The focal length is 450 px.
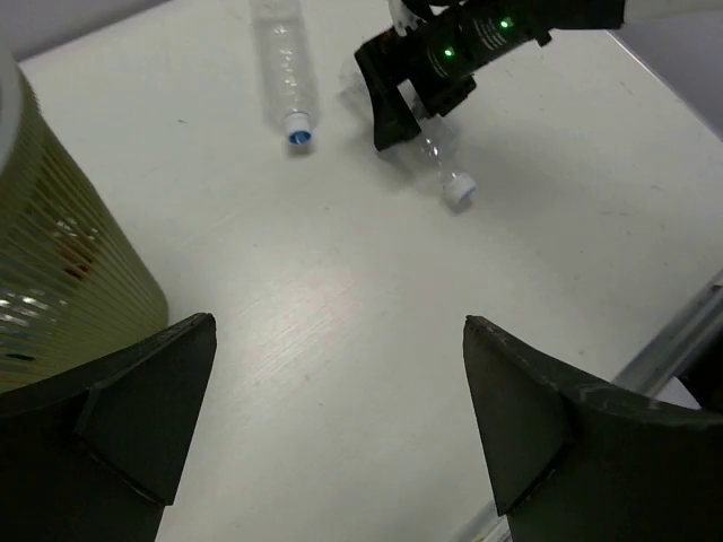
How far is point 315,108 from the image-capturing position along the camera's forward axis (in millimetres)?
543

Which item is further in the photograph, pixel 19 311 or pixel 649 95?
pixel 649 95

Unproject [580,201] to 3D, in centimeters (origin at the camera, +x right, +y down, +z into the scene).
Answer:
(28.2, -9.2, 54.7)

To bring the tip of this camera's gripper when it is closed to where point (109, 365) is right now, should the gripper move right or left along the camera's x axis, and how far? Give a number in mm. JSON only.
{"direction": "left", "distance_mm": 49}

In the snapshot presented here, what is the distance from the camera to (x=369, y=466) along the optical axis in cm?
42.2

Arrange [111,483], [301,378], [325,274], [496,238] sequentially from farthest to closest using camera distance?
1. [496,238]
2. [325,274]
3. [301,378]
4. [111,483]

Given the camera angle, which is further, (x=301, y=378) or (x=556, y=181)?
(x=556, y=181)

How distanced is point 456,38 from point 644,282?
0.362 m

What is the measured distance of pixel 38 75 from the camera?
1.669 ft

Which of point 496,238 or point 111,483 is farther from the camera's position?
point 496,238

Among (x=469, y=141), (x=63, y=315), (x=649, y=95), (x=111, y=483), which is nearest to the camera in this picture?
(x=111, y=483)

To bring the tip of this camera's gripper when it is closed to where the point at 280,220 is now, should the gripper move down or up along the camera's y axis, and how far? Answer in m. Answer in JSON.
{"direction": "up", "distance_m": 0.077}

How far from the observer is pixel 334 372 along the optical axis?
44.6cm

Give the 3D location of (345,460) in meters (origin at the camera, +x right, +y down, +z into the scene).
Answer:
(-0.007, 0.176, 0.421)

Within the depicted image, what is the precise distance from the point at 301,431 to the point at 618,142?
543 mm

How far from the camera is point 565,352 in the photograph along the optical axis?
0.483 meters

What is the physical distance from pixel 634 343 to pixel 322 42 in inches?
20.87

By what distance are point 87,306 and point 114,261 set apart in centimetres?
3.4

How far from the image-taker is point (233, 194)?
49.4 cm

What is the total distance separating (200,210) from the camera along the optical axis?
48.3 centimetres

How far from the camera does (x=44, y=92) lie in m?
0.503

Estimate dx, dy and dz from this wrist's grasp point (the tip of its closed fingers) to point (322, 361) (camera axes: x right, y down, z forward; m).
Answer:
(-0.025, 0.071, 0.299)

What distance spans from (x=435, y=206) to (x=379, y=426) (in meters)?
0.255

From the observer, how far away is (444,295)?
0.487m

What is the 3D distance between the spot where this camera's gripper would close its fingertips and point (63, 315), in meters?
0.180

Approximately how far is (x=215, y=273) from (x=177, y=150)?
0.156 meters

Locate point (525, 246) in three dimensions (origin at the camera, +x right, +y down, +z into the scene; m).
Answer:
(0.202, -0.034, 0.518)
